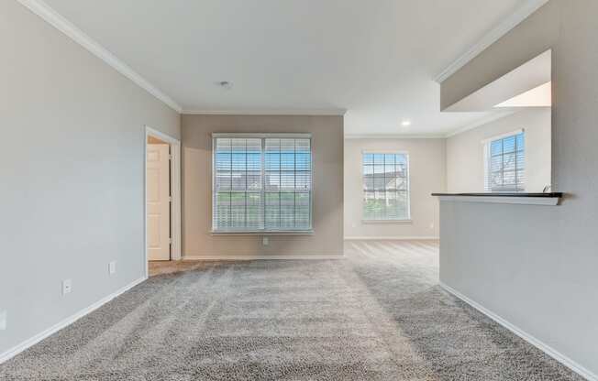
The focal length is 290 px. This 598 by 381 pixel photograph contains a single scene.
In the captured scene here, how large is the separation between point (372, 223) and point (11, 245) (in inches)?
259

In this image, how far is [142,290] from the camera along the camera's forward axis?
345 cm

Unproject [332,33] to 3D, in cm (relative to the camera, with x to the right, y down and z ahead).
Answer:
(30, -142, 265)

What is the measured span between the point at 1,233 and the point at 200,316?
159 cm

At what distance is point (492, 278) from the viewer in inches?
106

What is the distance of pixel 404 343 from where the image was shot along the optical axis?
2.21 m

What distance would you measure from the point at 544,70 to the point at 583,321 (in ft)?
6.32

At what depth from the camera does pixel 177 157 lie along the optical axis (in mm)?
4945

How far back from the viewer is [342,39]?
9.05ft

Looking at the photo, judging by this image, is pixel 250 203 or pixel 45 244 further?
pixel 250 203

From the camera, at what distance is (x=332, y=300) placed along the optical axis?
10.2ft

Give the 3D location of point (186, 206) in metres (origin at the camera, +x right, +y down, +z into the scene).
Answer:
(-1.93, 0.28, 5.05)

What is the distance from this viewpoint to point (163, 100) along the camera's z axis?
14.4 feet

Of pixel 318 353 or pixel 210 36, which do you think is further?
pixel 210 36

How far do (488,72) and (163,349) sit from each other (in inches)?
143

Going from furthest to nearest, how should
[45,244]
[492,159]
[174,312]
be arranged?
[492,159] > [174,312] > [45,244]

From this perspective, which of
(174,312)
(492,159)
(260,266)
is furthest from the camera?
(492,159)

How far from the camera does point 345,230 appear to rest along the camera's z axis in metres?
7.31

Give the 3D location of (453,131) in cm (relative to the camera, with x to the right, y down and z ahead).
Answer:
(366, -140, 695)

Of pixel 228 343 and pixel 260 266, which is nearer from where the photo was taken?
pixel 228 343

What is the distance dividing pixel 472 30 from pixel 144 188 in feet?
13.2

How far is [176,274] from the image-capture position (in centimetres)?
415

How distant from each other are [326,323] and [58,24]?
339 centimetres
